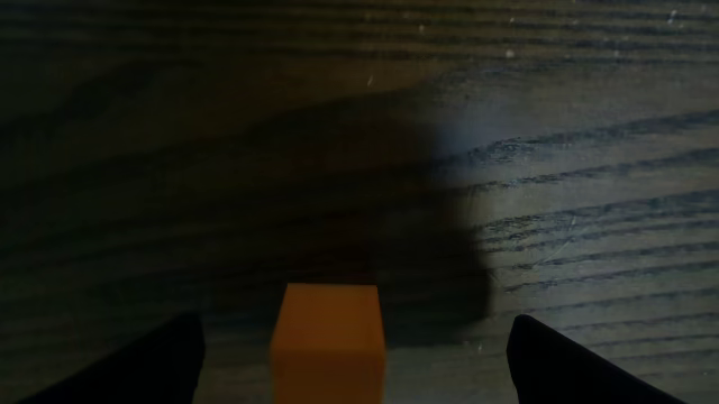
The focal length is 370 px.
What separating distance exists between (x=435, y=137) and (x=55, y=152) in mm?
94

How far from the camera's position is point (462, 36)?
8.3 cm

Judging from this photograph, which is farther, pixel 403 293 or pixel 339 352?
pixel 403 293

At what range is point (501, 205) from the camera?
96 mm

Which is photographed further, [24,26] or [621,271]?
[621,271]

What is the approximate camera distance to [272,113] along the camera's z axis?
0.088 metres

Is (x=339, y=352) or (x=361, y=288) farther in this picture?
(x=361, y=288)

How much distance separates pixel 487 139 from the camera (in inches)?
3.57

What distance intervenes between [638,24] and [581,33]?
0.043 ft

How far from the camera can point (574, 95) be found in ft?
0.287

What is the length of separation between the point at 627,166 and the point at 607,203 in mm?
11

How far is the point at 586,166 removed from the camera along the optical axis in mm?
93

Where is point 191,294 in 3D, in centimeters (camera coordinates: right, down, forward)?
(-4.6, 2.6, 10.4)

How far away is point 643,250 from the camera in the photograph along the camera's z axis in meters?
0.101

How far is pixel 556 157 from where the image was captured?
0.303 ft

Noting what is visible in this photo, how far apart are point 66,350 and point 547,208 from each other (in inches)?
5.74

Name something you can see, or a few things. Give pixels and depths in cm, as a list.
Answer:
- orange cube (327, 343): 7.4 cm

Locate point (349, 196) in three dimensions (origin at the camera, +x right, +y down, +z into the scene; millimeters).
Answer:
(0, -2, 95)
